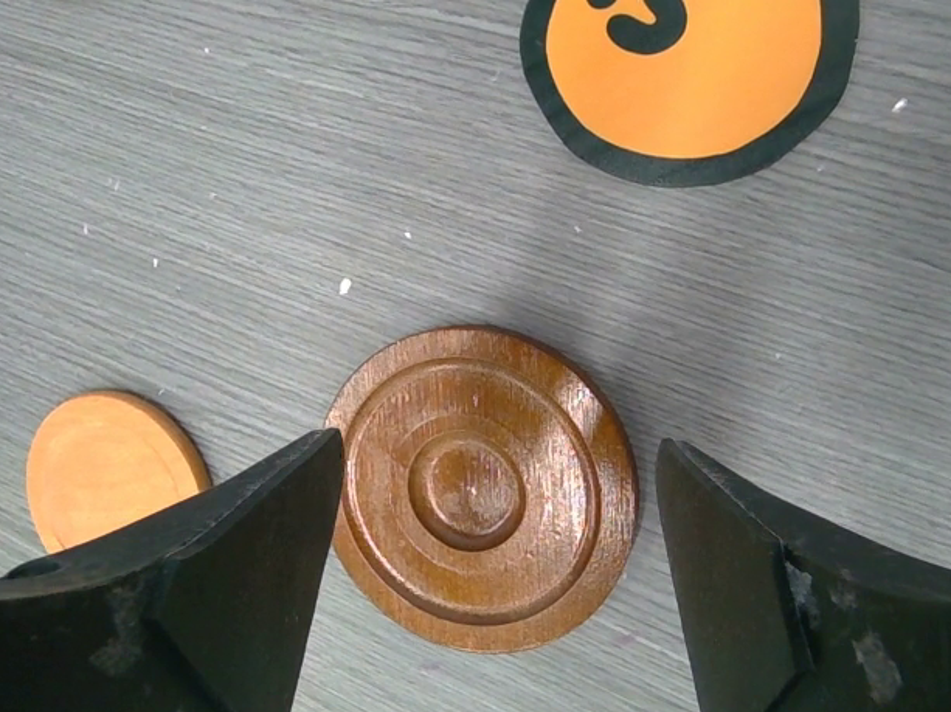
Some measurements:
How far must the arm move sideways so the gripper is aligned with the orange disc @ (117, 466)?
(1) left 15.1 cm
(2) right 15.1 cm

(1)

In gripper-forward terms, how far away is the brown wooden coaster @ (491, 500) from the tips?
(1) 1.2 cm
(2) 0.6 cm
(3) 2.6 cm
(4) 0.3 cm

(3)

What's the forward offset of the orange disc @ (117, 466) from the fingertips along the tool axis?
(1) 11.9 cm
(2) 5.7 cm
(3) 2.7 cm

(2)

